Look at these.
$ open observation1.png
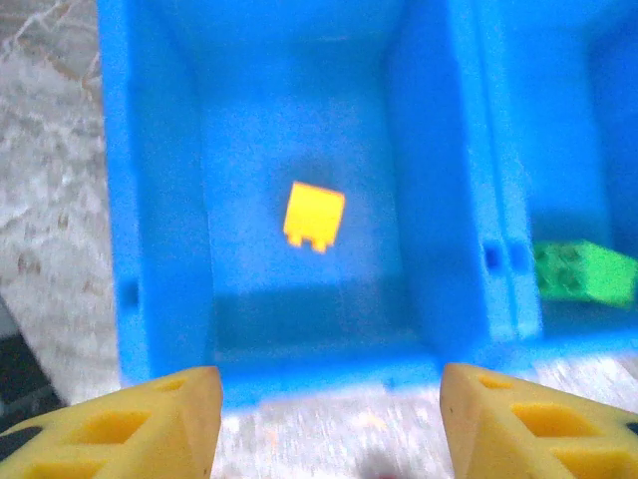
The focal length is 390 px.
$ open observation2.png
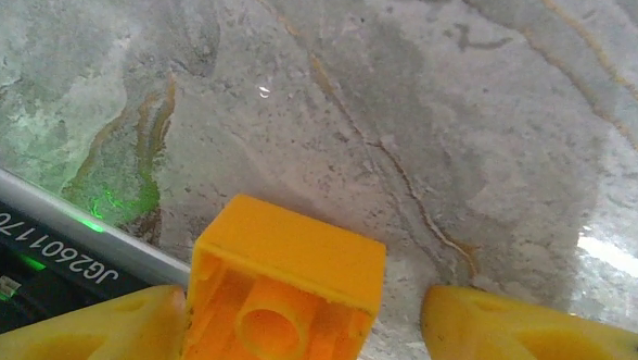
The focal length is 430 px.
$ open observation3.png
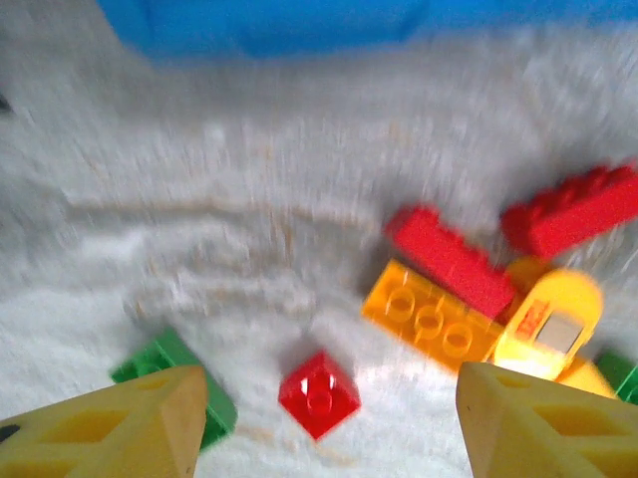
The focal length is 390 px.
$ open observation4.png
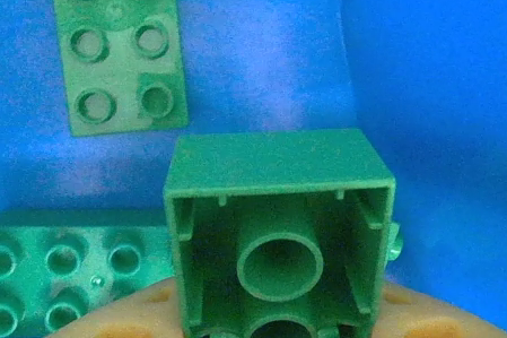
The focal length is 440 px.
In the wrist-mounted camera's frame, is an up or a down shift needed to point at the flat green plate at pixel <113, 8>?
up
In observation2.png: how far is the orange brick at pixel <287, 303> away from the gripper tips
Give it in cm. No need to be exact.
2 centimeters
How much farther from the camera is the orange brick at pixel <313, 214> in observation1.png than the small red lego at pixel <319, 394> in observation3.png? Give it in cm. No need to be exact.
3 centimeters
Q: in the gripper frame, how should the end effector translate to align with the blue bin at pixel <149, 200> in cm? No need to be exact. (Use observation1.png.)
left by 7 centimeters, then up by 2 centimeters
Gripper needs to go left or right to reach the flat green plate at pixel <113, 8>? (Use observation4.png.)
left
